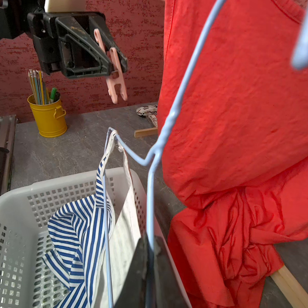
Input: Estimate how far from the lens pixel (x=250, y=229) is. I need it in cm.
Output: 36.6cm
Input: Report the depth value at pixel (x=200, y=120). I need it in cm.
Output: 25.7cm
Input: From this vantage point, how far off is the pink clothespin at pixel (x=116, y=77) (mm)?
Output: 214mm
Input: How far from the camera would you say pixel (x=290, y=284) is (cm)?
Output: 32.7cm
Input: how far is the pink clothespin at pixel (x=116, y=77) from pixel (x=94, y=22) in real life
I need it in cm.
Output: 7.3cm
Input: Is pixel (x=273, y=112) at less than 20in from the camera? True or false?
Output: true
